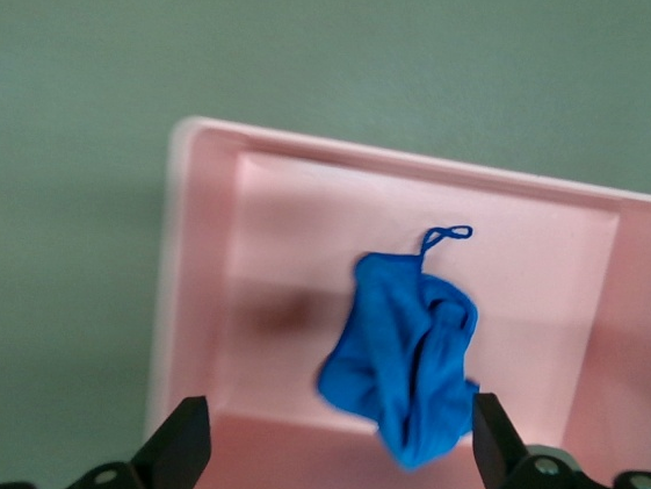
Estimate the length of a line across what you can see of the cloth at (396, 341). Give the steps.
Physical size ≈ 14.3 cm
Opposite edges: (394, 254), (400, 464)
Size in the image = √((400 − 394)² + (464 − 254)²) = 210 px
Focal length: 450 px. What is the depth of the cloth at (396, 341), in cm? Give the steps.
Distance from the camera = focal length × physical size / size in the image = 450 × 14.3 / 210 = 30.6 cm
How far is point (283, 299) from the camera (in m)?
0.356
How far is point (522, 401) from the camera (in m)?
0.381
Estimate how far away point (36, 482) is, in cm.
37.6
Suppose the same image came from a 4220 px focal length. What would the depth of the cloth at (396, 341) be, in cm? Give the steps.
Distance from the camera = focal length × physical size / size in the image = 4220 × 14.3 / 210 = 287.4 cm
